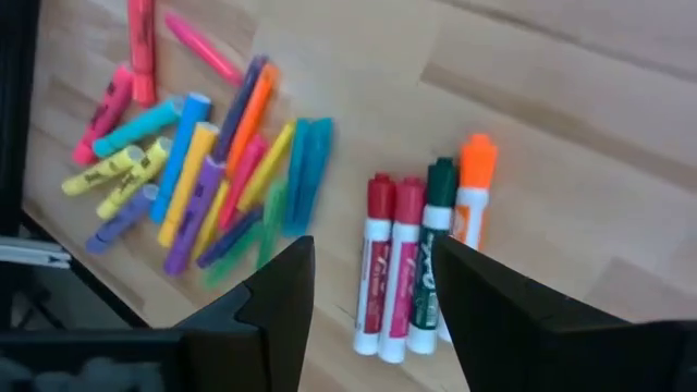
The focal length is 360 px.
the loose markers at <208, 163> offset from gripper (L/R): 11.8 cm to the left.
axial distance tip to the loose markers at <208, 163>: 17.1 cm.
